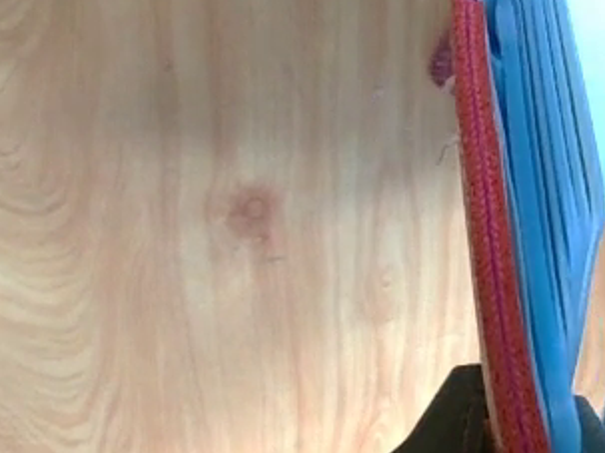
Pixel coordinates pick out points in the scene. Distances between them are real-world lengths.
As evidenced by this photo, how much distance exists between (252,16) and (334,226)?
0.193 feet

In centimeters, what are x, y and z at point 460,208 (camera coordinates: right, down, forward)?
(4.3, -0.5, 23.4)

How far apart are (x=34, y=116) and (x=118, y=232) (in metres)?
0.034

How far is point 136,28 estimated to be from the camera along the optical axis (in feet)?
0.652

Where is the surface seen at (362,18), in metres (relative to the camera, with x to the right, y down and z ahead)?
(0.014, -0.047, 0.201)

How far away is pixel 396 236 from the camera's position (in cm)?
23.6

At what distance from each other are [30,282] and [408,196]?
0.094 meters

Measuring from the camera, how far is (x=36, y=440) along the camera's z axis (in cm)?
26.2

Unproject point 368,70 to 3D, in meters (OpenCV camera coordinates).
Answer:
(0.016, -0.036, 0.209)

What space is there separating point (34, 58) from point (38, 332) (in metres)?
0.074

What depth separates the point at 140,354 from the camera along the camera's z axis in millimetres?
249

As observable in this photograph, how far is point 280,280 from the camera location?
240mm

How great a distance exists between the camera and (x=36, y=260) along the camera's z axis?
22.9cm

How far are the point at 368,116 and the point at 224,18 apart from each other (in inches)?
1.56

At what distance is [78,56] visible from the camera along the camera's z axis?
0.660ft

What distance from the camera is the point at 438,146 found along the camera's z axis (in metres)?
0.222

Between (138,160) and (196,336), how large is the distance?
0.056 meters

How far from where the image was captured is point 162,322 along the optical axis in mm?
244
